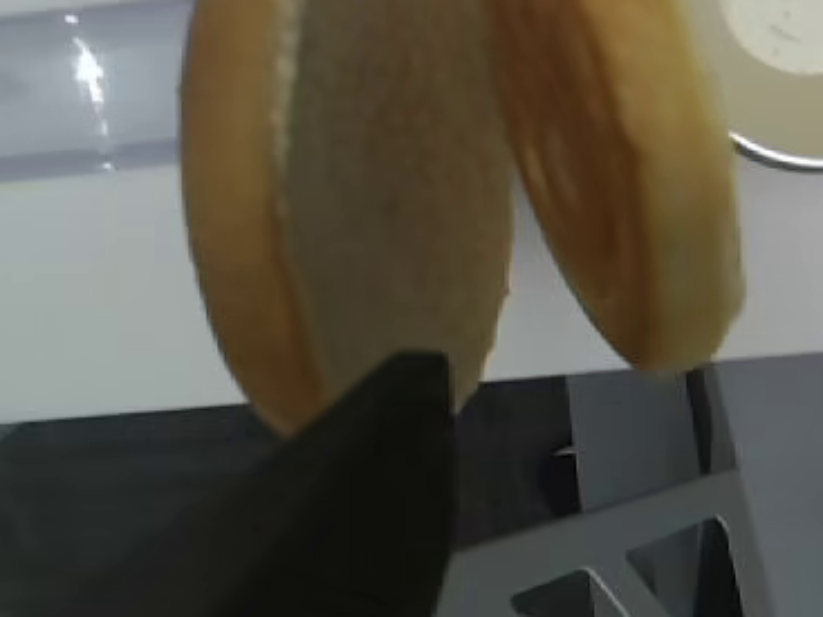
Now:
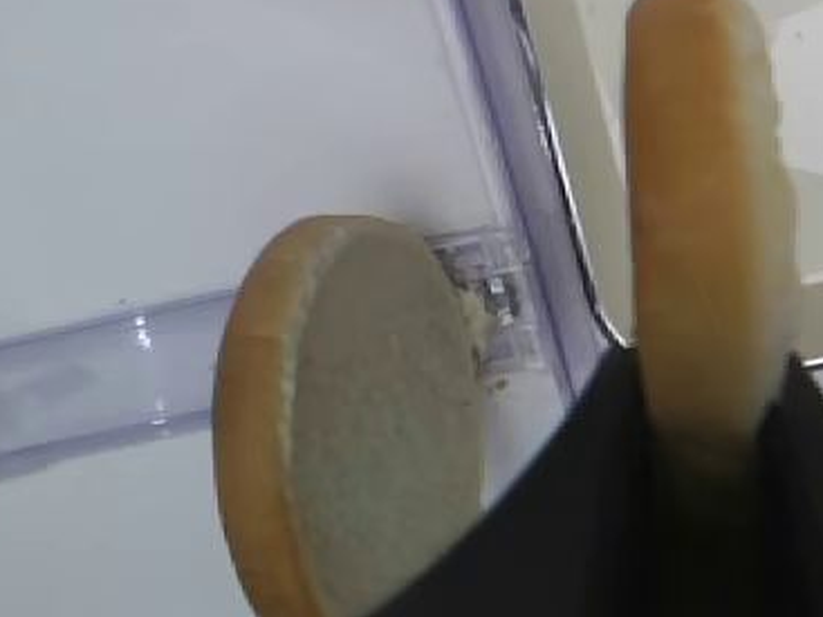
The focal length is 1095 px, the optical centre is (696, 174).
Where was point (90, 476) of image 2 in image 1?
[17, 211]
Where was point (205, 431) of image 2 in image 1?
[160, 165]
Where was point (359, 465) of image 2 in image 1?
[369, 198]
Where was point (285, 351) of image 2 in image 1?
[284, 18]
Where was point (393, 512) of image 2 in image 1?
[405, 267]
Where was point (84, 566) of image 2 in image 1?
[6, 319]
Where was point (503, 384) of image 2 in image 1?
hidden
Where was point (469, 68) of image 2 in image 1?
out of view
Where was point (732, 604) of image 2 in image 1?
moved
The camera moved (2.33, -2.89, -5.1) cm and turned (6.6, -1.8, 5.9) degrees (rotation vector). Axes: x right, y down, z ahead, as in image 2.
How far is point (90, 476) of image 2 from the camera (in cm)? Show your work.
Same point in image 1: (17, 211)
Lens distortion: too large to triangulate
Depth by eye ~ 29.1 cm
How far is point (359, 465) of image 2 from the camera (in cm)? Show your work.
Same point in image 1: (369, 198)
Lens distortion: small
Without the rotation = (369, 198) rotated by (-6.6, 1.8, -5.9) degrees = (413, 356)
Shift in y = 356 - 465 = -109 px
Pixels from centre = 356 - 174 = 182 px
Depth = (focal length * move down - pixels from centre * move ahead) / shift = (1095 * (-2.89) - 182 * (-5.1)) / (-109) = (-3164.55 - (-928.2)) / (-109) = -2236.35 / (-109) = 20.5 cm
